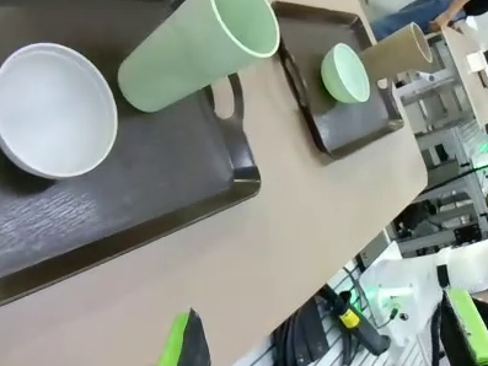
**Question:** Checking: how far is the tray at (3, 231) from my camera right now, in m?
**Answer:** 0.304

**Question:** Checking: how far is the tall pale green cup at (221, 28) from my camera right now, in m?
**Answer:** 0.358

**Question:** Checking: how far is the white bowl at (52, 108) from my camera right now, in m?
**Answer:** 0.366

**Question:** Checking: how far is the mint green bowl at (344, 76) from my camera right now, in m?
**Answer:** 0.860

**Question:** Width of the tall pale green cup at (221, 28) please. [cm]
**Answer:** 7.6

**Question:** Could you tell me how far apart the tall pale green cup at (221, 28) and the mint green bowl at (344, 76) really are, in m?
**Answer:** 0.529

